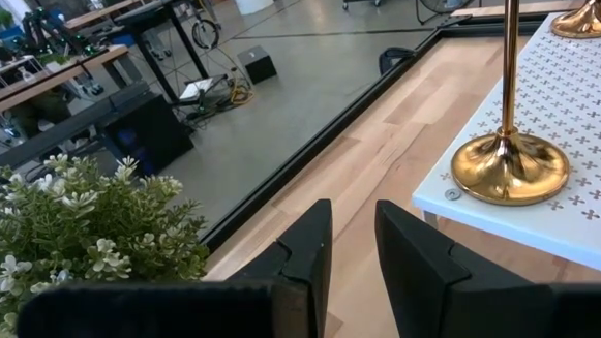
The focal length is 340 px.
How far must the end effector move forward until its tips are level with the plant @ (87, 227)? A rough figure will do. Approx. 11 centimeters.
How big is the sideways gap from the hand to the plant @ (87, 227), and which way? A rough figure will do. Estimate: 18 centimeters to the left.
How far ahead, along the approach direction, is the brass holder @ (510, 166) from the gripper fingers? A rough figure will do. 9 centimeters more.
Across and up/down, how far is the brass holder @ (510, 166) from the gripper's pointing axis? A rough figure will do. It's 10 centimeters to the right and 2 centimeters down.
